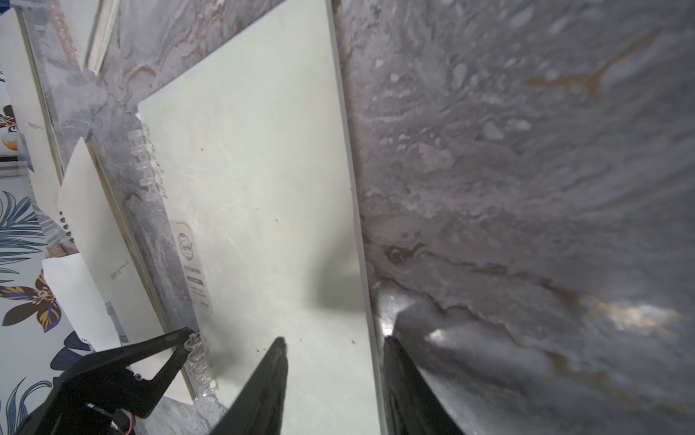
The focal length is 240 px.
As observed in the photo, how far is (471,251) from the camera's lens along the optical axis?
0.076 m

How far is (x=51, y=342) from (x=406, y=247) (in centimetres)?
88.9

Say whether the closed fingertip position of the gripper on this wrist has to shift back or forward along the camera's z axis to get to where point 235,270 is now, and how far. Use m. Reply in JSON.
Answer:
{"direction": "forward", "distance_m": 0.046}

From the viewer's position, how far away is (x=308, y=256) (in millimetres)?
109

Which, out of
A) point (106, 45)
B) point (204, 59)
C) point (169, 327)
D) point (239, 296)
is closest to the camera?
point (204, 59)

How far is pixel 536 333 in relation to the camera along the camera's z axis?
71 mm

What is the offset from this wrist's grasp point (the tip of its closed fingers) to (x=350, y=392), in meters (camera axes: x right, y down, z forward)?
(0.006, 0.029, 0.021)

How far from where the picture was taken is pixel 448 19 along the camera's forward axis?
67 mm

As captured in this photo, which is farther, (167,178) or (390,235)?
(167,178)

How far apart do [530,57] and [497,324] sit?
0.232 feet

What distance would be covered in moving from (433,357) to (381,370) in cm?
2.4

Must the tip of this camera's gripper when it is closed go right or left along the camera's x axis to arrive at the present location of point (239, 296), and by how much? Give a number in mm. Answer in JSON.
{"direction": "left", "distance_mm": 59}

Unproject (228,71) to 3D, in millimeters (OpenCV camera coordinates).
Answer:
(-50, -60, 111)

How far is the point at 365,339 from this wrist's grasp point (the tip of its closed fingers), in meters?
0.014

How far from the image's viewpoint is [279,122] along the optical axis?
100 mm

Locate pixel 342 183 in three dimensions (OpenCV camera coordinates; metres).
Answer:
(0.002, -0.011, 0.092)

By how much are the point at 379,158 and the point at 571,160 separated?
0.050 meters

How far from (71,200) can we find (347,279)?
39.4 centimetres

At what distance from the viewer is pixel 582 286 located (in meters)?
0.063

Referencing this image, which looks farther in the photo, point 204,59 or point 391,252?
point 204,59

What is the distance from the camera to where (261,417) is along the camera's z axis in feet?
0.211

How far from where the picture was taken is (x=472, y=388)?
0.085 m

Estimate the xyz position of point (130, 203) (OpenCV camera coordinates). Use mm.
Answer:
(-186, -8, 218)

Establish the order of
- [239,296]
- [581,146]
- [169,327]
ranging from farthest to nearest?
1. [169,327]
2. [239,296]
3. [581,146]

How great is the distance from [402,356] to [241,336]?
0.115 metres

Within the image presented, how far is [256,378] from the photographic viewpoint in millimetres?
73

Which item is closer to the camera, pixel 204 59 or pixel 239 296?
pixel 204 59
